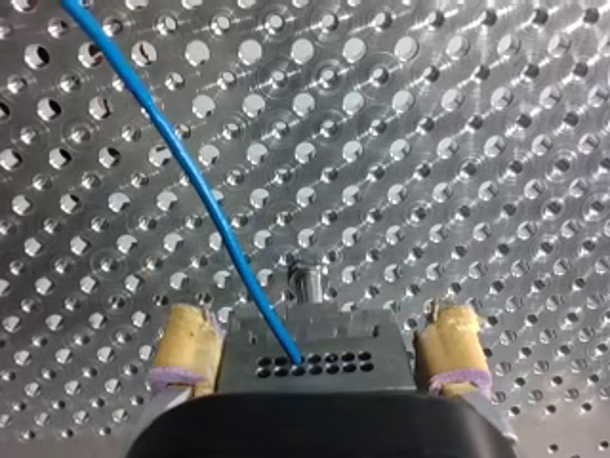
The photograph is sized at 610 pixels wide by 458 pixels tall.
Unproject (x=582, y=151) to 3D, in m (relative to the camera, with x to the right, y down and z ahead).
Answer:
(0.118, -0.033, 0.244)

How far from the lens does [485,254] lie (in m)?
0.264

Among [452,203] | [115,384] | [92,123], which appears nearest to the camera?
[92,123]

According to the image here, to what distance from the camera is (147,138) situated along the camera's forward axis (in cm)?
23.5

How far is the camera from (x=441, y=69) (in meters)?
0.227

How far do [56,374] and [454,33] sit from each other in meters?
0.242

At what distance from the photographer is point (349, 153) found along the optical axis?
24.1 centimetres

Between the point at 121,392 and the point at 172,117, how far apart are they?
14.7cm

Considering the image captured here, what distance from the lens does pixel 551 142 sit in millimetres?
241

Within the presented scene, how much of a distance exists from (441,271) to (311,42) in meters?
0.120

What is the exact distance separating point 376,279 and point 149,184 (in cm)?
11.0

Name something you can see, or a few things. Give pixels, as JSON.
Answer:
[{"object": "thin blue cable", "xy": [195, 182]}, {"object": "dark grey rectangular connector block", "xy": [319, 348]}]

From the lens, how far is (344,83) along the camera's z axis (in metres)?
0.228

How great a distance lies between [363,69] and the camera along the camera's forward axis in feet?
0.740

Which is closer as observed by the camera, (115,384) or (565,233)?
(565,233)

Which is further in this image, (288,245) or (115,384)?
(115,384)

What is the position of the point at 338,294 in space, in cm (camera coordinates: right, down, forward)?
(1.6, 3.1, 27.2)

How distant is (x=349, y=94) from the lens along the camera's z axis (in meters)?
0.230
